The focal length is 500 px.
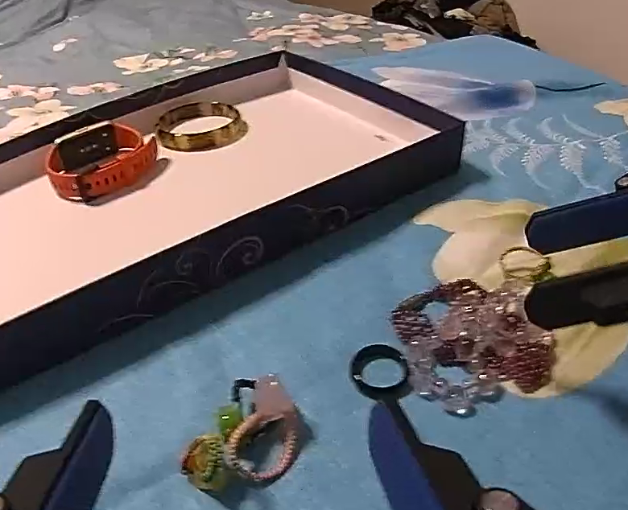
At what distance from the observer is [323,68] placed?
0.359 m

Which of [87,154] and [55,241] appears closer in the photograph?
[55,241]

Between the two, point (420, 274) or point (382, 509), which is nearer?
point (382, 509)

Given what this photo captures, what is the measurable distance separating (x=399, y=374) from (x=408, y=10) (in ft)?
5.715

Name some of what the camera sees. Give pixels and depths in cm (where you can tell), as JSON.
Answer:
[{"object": "shallow dark blue box", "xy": [201, 268], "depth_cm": 20.2}, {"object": "gold bangle", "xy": [200, 127]}, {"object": "orange watch", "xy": [101, 161]}, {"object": "black ring", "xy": [382, 370]}, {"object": "small gold ring", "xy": [523, 265]}]

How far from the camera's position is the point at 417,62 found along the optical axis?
458 mm

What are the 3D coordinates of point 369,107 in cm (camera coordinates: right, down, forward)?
(4.0, -10.3, 33.6)

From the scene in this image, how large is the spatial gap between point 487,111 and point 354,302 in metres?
0.240

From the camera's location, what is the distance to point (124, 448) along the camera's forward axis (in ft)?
0.498

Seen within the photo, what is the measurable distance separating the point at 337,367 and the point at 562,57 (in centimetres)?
172.3

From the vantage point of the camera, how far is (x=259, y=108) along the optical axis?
1.198 ft

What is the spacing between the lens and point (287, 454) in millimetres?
151

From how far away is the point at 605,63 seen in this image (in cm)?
134.9

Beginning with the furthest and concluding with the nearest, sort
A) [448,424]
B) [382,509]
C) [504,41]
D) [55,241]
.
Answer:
1. [504,41]
2. [55,241]
3. [448,424]
4. [382,509]

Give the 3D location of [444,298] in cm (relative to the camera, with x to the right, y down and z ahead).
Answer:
(5.7, 1.8, 21.0)

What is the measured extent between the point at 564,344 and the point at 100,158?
0.295 m

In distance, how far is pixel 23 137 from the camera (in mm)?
288

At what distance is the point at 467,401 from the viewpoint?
0.554 ft
